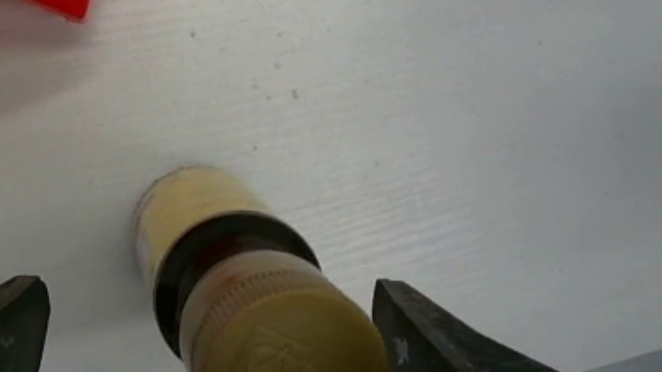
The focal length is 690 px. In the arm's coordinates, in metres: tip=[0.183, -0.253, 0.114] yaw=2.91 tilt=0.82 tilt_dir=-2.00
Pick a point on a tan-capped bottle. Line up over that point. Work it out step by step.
Tan-capped bottle: at (262, 351)
Going straight down, the gripper lands at: (205, 294)
Offset right in the image ≈ 0.000 m
Offset up in the image ≈ 0.002 m
Image right, in the arm's axes = (cos(yaw), sin(yaw)) = (cos(2.91), sin(2.91)) = (-0.973, 0.230)
Image up, in the arm's axes = (-sin(yaw), cos(yaw)) = (-0.230, -0.973)
Move = offset right × image right + offset up × image up = 0.000 × (-0.973, 0.230) + 0.002 × (-0.230, -0.973) = (0.000, -0.002) m
New position = tip + move = (0.183, -0.253) + (0.000, -0.002) = (0.183, -0.255) m
Distance to move = √(0.000² + (-0.002)²) = 0.002 m
Lined up already (within 0.02 m)? 0.002 < 0.02, so yes
